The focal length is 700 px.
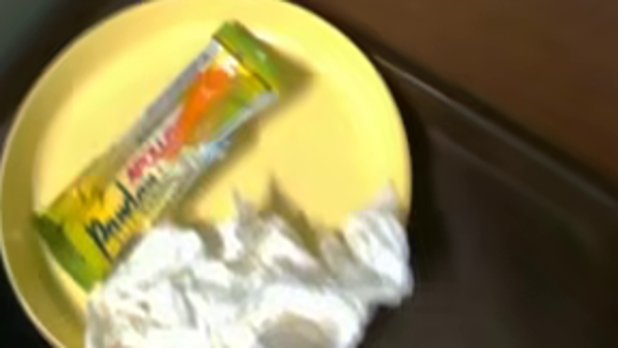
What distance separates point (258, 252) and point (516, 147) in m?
0.119

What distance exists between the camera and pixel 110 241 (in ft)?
0.984

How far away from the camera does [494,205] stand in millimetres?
309

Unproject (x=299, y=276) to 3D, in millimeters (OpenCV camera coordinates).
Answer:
(-5, 40, 275)

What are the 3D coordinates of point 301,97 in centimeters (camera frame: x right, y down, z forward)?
(-0.5, -3.4, 31.9)

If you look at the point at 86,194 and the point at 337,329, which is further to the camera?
the point at 86,194

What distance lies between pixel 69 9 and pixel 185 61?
76 millimetres

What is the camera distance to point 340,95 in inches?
12.41

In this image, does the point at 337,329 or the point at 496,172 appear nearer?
the point at 337,329

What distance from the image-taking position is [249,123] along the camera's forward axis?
320mm

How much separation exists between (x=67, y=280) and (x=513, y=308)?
192 mm

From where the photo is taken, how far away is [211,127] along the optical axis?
0.309 meters

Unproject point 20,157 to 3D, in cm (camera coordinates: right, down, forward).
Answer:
(-13.6, -0.8, 31.3)

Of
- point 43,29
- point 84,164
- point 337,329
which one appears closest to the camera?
point 337,329

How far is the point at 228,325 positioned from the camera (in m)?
0.276

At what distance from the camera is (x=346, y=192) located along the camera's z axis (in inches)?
11.96

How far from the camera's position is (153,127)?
31.9 cm

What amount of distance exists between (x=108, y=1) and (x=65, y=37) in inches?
1.16

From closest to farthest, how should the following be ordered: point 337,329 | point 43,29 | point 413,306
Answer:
point 337,329 < point 413,306 < point 43,29

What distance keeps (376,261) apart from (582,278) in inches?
3.43

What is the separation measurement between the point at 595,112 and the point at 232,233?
16.4 cm

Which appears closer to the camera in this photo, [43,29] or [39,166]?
[39,166]

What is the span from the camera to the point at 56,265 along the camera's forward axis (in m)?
0.308
